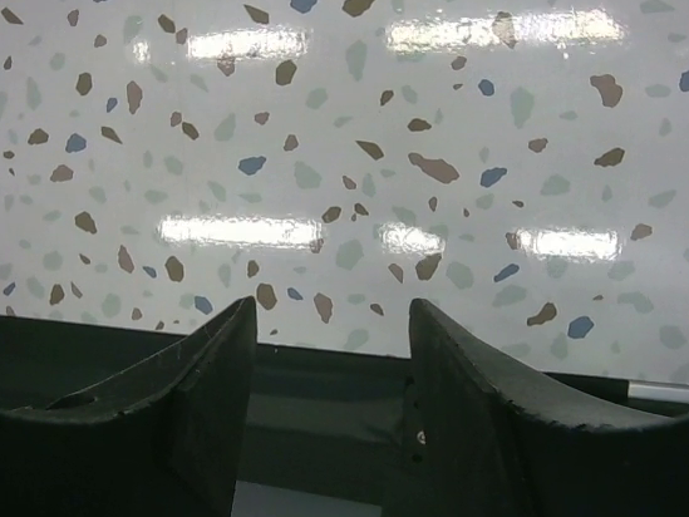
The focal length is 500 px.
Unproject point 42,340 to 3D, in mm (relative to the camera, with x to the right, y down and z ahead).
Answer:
(-246, 67, 394)

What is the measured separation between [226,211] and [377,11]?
15.5cm

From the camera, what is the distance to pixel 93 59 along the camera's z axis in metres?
0.323

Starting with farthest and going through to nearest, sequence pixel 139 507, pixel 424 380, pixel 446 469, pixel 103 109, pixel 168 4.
pixel 103 109 → pixel 168 4 → pixel 424 380 → pixel 446 469 → pixel 139 507

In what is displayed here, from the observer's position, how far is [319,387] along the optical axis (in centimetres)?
34.3

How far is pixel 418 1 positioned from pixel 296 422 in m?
0.282

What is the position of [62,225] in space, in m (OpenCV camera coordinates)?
(-0.211, -0.025, 0.362)

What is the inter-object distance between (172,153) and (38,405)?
0.255 metres

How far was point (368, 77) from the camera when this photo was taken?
0.286 metres

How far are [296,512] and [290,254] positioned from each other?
19.8cm

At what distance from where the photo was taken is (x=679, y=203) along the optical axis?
0.266 m

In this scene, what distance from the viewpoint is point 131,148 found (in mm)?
333

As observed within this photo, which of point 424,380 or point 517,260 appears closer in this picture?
point 424,380

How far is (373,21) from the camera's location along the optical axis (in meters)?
0.278

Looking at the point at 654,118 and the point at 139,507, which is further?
the point at 654,118

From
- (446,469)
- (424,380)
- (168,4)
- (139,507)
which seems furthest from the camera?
(168,4)

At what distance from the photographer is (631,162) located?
266 mm

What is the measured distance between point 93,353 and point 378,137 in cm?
27.8

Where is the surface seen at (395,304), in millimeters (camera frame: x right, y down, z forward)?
(33, 29, 317)

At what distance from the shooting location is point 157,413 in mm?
68

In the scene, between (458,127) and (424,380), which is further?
(458,127)

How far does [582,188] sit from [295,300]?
0.188 m

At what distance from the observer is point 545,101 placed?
10.56 inches
